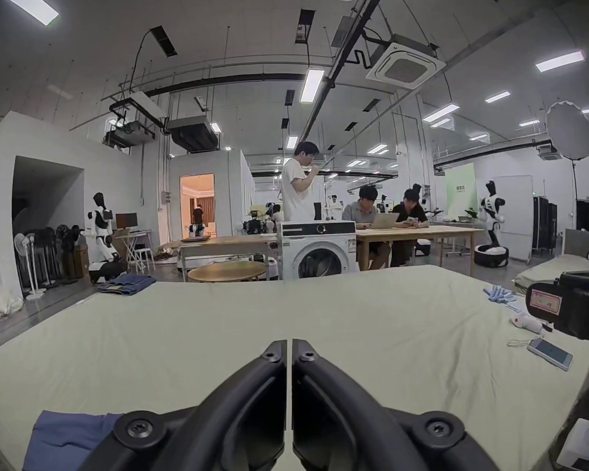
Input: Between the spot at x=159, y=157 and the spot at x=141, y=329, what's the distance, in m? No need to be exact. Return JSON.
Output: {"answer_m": 6.3}
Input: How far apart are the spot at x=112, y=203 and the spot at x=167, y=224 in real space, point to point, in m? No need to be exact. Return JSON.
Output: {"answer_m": 1.9}
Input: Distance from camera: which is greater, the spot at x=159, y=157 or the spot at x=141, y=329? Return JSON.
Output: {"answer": "spot at x=159, y=157"}
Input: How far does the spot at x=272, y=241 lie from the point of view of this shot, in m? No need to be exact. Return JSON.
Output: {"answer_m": 1.6}
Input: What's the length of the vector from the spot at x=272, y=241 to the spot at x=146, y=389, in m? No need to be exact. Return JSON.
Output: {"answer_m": 1.4}
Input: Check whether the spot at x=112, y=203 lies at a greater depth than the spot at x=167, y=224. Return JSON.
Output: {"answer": false}
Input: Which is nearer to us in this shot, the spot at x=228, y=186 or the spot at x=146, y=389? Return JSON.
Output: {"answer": "spot at x=146, y=389"}
